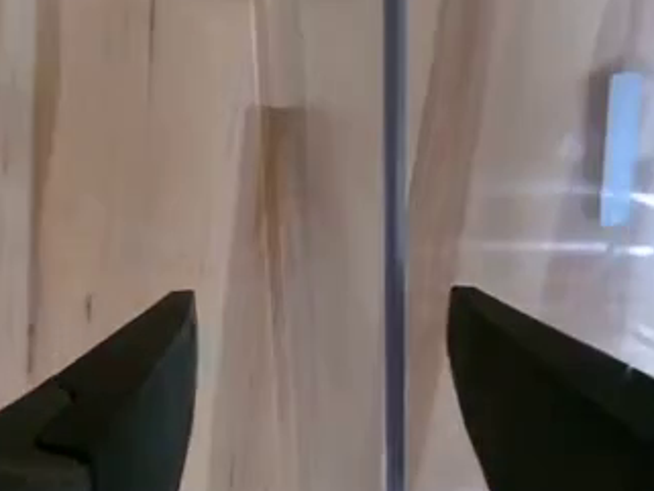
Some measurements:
Q: What's the depth of the surface at (x=316, y=343) in this frame (centimeters)?
A: 17
Q: Give the 3D distance separating the surface at (x=445, y=157) and the surface at (x=233, y=202). (Unit: centimeters)
A: 5
Q: Please report the distance between the lens and the surface at (x=269, y=80). (Unit: centimeters)
A: 15
Q: Report the depth value at the surface at (x=349, y=253). (Unit: centimeters)
A: 17
Q: Compute the depth of the surface at (x=233, y=202) in camera coordinates. (Unit: centimeters)
A: 15
Q: depth of the surface at (x=231, y=267)
(Unit: centimeters)
A: 16
Q: how far away is the surface at (x=123, y=302) from the camera in this shot
(Unit: centimeters)
A: 15
Q: What's the camera depth reading for the surface at (x=445, y=157) (centimeters)?
A: 17
